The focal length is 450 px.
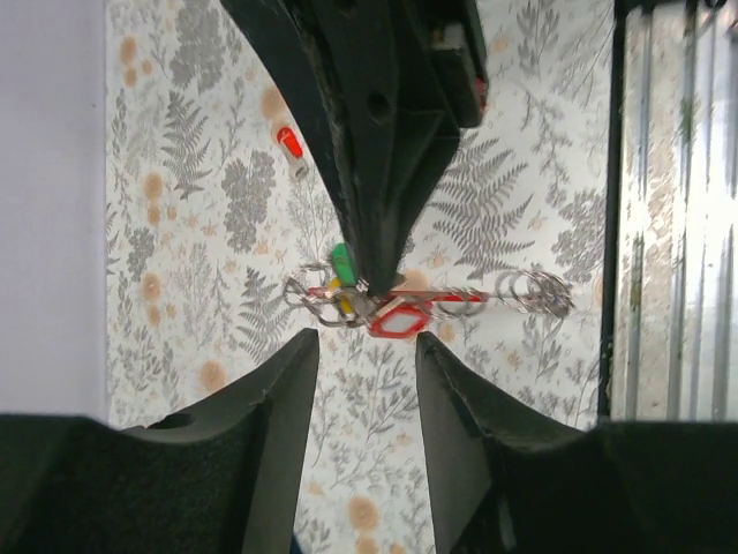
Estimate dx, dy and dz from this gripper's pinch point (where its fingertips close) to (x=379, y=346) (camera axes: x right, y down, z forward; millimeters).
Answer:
(13, 50, 338)

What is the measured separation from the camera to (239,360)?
0.581 metres

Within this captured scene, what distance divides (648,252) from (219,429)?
0.398m

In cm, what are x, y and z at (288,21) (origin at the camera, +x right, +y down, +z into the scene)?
(-2.4, -7.6, 12.9)

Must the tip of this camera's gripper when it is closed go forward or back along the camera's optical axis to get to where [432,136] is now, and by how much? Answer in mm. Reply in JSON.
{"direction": "forward", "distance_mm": 28}

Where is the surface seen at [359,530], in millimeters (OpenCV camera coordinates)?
(-14, 281, 506)

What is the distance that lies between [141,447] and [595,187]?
41.9cm

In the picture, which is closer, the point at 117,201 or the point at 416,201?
the point at 416,201

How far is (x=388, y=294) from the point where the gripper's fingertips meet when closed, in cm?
4.5

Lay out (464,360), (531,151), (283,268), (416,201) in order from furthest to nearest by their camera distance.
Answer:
1. (283,268)
2. (464,360)
3. (531,151)
4. (416,201)

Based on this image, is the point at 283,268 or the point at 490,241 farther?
the point at 283,268

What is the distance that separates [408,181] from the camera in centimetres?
19.4

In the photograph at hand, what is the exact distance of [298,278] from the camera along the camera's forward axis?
534mm

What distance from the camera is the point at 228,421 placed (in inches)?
2.88

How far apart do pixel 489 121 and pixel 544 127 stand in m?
0.051

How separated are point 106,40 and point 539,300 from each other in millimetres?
746

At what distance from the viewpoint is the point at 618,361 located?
0.383 meters

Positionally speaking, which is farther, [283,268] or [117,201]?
[117,201]

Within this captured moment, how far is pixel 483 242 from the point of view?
0.433 m

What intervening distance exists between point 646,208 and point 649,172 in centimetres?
3.0

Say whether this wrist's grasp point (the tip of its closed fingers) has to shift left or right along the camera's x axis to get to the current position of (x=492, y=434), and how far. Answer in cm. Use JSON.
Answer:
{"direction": "right", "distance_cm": 2.2}

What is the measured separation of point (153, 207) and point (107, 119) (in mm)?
180

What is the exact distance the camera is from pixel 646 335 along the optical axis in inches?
14.66

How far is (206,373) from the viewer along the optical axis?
1.997 feet

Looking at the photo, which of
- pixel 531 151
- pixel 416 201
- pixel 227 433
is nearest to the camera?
pixel 227 433

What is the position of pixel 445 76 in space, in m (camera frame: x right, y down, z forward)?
(0.027, -0.076, 0.164)

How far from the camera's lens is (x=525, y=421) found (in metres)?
0.075
